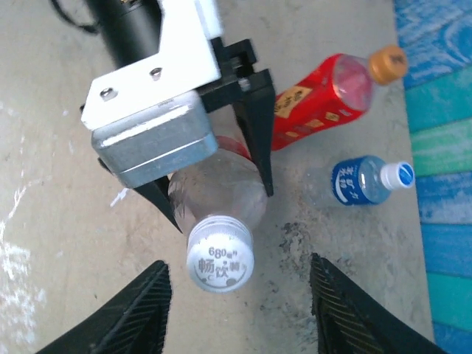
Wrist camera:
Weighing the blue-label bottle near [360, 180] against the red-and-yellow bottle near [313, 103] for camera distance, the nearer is the red-and-yellow bottle.
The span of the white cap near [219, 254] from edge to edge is 2.8 centimetres.
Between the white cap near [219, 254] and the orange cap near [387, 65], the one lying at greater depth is the orange cap.
